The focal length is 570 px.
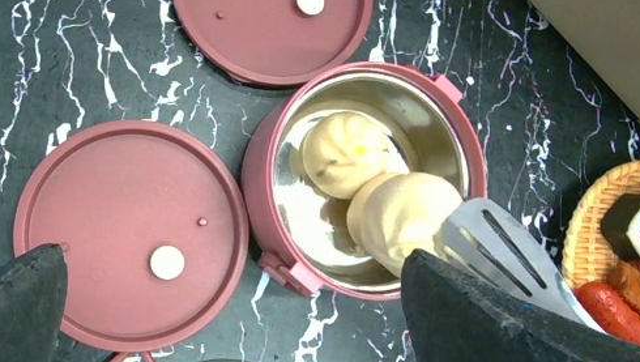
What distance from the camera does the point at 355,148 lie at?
14.62 inches

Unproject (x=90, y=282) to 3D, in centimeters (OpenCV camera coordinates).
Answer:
(-14.3, 6.4, 33.6)

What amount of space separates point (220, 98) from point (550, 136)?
0.892 ft

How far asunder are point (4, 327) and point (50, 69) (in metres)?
0.282

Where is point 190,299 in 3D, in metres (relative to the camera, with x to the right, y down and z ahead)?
(-0.084, 0.077, 0.357)

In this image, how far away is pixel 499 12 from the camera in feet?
1.562

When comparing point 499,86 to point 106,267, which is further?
point 499,86

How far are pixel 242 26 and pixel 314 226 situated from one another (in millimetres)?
147

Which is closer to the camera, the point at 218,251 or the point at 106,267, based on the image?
the point at 106,267

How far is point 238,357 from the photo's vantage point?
370 millimetres

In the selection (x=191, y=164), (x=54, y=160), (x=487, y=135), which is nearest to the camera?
(x=54, y=160)

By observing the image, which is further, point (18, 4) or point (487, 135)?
point (487, 135)

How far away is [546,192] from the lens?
476mm

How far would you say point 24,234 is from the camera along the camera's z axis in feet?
1.042

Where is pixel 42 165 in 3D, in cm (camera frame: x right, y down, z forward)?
(-16.9, -1.0, 32.4)

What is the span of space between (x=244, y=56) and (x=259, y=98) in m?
0.030

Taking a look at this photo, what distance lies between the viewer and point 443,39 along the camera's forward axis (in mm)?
454

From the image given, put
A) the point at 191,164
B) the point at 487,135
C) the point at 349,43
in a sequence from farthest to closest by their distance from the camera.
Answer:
1. the point at 487,135
2. the point at 349,43
3. the point at 191,164

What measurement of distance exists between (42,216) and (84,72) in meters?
0.096

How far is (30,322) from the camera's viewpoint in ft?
0.380

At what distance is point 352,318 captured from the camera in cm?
40.3

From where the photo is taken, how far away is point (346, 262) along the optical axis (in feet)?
1.315
